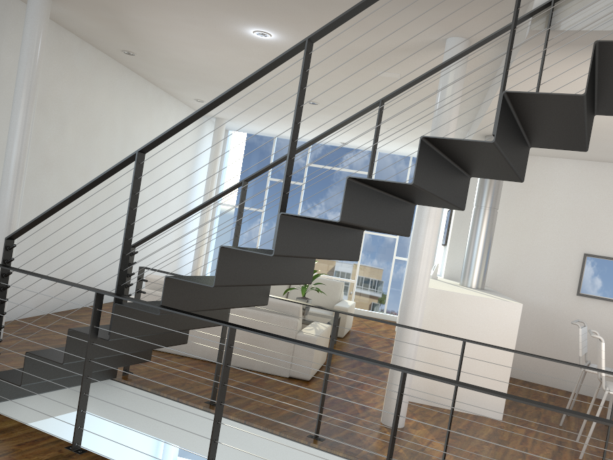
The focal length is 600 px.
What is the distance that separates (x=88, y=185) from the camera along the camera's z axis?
2724 millimetres

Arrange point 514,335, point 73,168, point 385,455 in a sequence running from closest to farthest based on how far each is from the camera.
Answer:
1. point 385,455
2. point 514,335
3. point 73,168

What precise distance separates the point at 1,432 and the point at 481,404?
10.1ft

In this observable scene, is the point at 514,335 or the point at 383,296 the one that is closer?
the point at 514,335

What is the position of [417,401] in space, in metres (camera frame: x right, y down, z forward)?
(0.81, 1.25, 4.32)

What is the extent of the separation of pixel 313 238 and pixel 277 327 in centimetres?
201

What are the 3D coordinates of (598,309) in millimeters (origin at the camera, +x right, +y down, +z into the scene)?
(2745, 747, 5595)

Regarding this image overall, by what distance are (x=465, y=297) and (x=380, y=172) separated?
15.6ft

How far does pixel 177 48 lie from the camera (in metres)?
4.98

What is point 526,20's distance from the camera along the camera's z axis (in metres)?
3.04

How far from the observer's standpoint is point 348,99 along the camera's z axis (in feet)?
18.9

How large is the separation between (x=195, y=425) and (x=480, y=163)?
2.21 m

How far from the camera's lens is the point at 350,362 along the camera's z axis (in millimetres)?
5355

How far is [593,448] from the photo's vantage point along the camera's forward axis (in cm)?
388

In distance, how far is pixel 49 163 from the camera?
502 centimetres

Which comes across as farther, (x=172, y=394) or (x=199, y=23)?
(x=199, y=23)

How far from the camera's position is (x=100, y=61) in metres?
5.54

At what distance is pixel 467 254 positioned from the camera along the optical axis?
5.33 metres

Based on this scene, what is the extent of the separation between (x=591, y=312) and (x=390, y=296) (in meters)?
3.47

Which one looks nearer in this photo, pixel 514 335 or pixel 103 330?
pixel 103 330

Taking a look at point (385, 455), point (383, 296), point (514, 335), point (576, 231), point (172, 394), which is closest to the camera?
point (385, 455)

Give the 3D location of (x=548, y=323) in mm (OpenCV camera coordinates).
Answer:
(2347, 903, 5773)

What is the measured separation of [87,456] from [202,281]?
912mm
